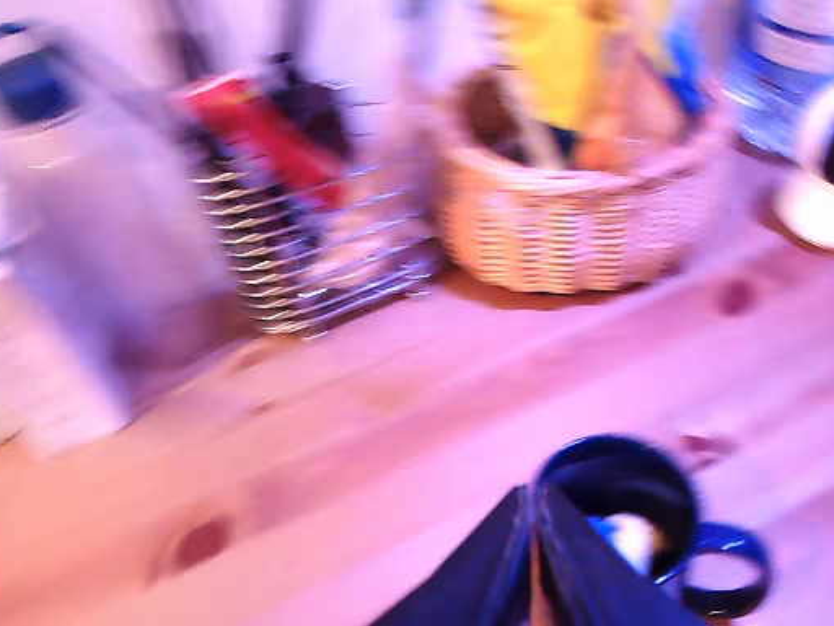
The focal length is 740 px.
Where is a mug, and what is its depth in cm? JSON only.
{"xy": [606, 473], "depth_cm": 38.3}
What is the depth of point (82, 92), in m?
0.447
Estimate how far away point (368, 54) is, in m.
0.561
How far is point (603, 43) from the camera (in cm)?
43.8
